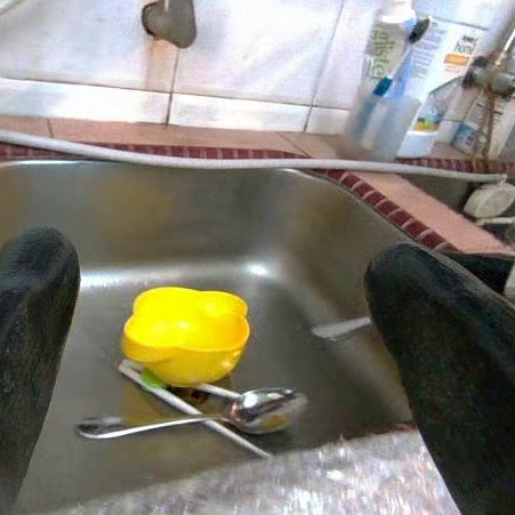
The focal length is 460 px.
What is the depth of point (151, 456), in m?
0.351
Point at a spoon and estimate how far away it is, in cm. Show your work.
Location: (259, 411)
Endpoints: (100, 438), (306, 403)
Apparent size = √((306 − 100)² + (438 − 403)²) = 209 px
Physical size ≈ 16.6 cm
Depth = focal length × physical size / apparent size = 460 × 16.6 / 209 = 36.5 cm
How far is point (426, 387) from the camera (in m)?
0.080
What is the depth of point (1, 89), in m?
0.431
